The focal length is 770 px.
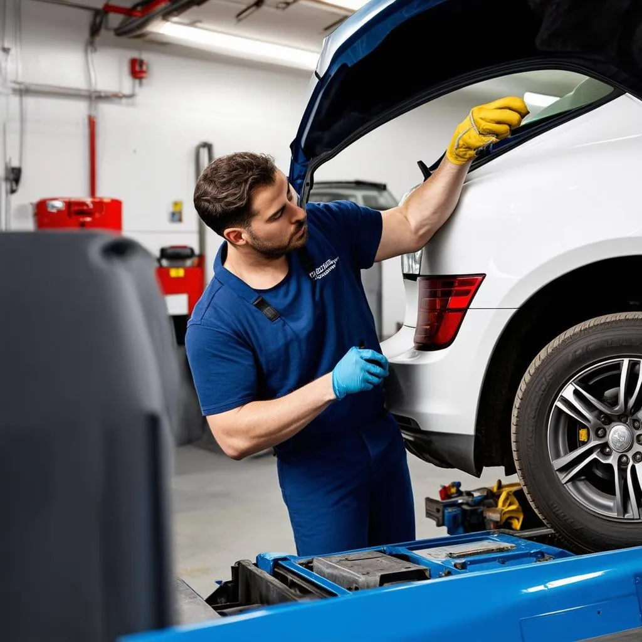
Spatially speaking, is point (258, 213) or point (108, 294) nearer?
point (108, 294)

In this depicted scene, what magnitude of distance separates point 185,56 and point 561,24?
675cm

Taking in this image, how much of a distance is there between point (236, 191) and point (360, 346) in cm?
58

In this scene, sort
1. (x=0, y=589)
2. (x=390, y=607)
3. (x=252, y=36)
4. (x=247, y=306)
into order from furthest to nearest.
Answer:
(x=252, y=36) → (x=247, y=306) → (x=390, y=607) → (x=0, y=589)

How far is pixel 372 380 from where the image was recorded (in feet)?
6.65

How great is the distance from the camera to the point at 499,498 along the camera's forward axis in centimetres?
290

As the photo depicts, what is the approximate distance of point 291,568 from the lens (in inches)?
77.4

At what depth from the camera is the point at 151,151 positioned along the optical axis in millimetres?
7750

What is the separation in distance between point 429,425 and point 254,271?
69 centimetres

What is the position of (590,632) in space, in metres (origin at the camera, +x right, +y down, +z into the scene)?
(0.52, 0.60, 1.48)

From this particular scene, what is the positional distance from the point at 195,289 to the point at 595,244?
582 centimetres

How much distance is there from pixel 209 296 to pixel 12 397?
1.63 meters

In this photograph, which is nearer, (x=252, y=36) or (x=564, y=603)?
(x=564, y=603)

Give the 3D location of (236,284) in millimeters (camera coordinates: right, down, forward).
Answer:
(-249, -107, 2270)

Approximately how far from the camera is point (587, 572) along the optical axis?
5.01 feet

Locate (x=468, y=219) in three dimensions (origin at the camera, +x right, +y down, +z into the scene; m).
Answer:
(0.39, -0.27, 2.05)

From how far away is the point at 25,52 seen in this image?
707cm

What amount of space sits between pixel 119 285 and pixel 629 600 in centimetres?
131

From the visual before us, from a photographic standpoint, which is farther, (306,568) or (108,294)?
(306,568)

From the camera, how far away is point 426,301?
218 centimetres

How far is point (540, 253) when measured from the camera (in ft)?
6.25

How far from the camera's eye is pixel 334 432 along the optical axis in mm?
2332

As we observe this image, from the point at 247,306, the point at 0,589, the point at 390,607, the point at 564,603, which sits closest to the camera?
the point at 0,589
